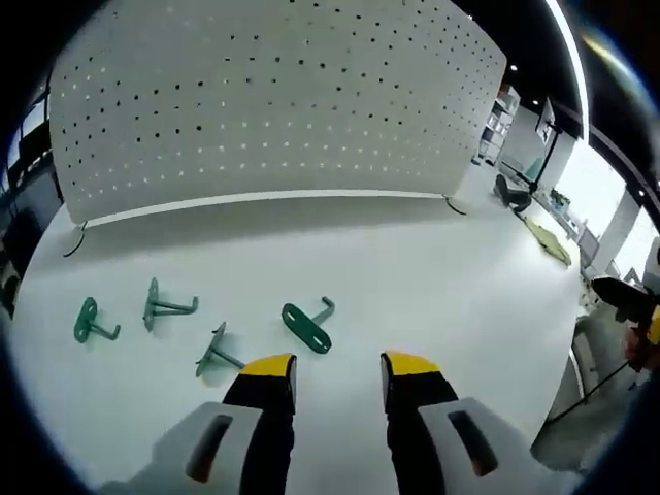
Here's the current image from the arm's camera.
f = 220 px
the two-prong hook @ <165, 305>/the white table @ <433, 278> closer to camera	the two-prong hook
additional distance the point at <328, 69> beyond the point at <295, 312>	3.2 cm
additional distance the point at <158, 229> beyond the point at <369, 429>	8.2 cm
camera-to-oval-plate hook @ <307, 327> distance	14.3 cm
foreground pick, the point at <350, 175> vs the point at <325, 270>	the point at <325, 270>
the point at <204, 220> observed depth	22.0 cm
